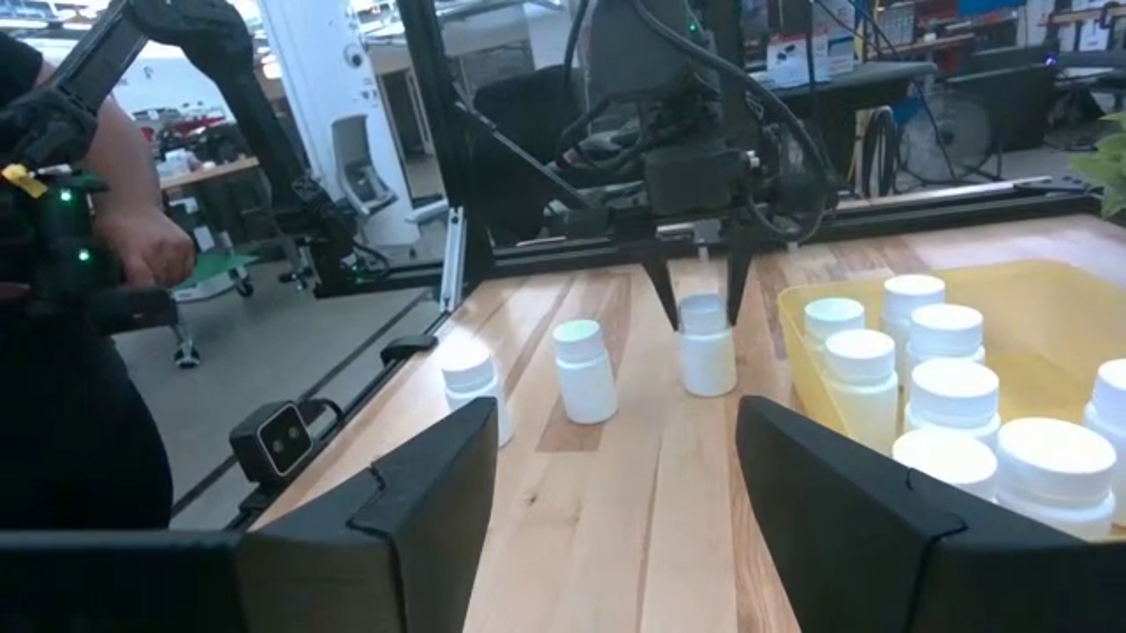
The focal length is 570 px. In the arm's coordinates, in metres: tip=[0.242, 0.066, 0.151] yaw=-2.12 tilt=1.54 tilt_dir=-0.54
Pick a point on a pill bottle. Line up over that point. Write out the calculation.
Pill bottle: pixel (709, 377)
Spot straight below the gripper: below the picture
Error right in the picture ~ 0.074 m
Error up in the picture ~ 0.283 m
Picture right, in the arm's axes = (cos(yaw), sin(yaw)) = (cos(-2.12), sin(-2.12)) = (-0.522, -0.853)
Picture up, in the arm's axes = (-sin(yaw), cos(yaw)) = (0.853, -0.522)
Move = error right * picture right + error up * picture up = 0.074 * (-0.522, -0.853) + 0.283 * (0.853, -0.522) = (0.203, -0.211) m
New position = tip + move = (0.242, 0.066) + (0.203, -0.211) = (0.445, -0.145) m
Length of the move = sqrt(0.203**2 + (-0.211)**2) = 0.293 m
Lined up before the move (within 0.02 m)? 0.293 >= 0.02, so no
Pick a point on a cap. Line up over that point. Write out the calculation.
Cap: pixel (834, 313)
Spot straight below the gripper: below the picture
Error right in the picture ~ 0.146 m
Error up in the picture ~ 0.241 m
Picture right, in the arm's axes = (cos(yaw), sin(yaw)) = (cos(-2.12), sin(-2.12)) = (-0.522, -0.853)
Picture up, in the arm's axes = (-sin(yaw), cos(yaw)) = (0.853, -0.522)
Move = error right * picture right + error up * picture up = 0.146 * (-0.522, -0.853) + 0.241 * (0.853, -0.522) = (0.129, -0.250) m
New position = tip + move = (0.242, 0.066) + (0.129, -0.250) = (0.371, -0.184) m
Length of the move = sqrt(0.129**2 + (-0.250)**2) = 0.281 m
Lined up before the move (within 0.02 m)? 0.281 >= 0.02, so no
